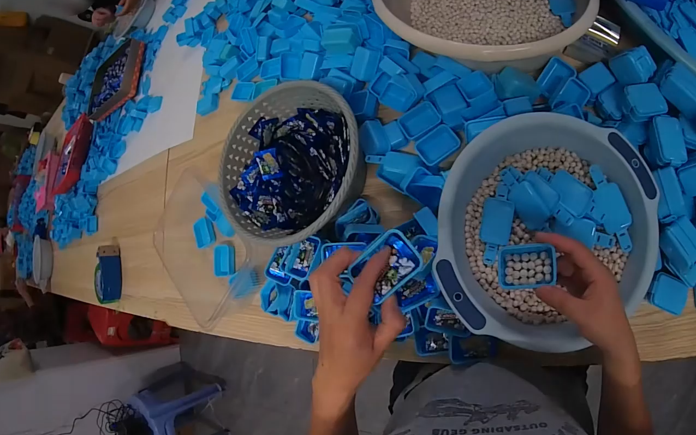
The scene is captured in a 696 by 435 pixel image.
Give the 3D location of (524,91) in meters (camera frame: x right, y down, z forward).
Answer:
(0.220, -0.167, 0.362)

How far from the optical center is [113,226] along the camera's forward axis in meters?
0.891

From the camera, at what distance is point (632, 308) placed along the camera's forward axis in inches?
9.78

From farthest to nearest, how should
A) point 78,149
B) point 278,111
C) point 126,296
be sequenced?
point 78,149
point 126,296
point 278,111

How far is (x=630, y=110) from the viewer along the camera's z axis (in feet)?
0.911

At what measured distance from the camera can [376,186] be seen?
50.1cm

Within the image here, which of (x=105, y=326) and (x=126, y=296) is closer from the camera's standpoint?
(x=126, y=296)

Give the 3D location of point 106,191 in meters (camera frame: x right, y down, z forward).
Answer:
(-0.838, -0.120, 0.954)

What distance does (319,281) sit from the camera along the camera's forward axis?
10.53 inches

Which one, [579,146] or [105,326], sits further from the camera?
[105,326]

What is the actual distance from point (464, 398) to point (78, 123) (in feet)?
5.669

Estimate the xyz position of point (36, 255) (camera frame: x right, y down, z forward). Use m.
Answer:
(-1.866, 0.143, 1.351)

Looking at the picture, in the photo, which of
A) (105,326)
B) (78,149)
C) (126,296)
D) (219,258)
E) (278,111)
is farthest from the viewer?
(105,326)

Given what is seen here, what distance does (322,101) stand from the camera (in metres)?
0.470

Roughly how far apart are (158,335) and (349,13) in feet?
6.247

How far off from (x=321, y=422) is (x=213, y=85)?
2.345 feet

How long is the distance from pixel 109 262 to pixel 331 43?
848 millimetres

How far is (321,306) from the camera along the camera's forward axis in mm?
270

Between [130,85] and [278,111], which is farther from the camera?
[130,85]

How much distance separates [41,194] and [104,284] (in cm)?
115.6

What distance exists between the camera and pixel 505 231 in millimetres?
379

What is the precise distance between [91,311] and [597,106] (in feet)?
7.177

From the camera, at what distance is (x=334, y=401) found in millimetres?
289
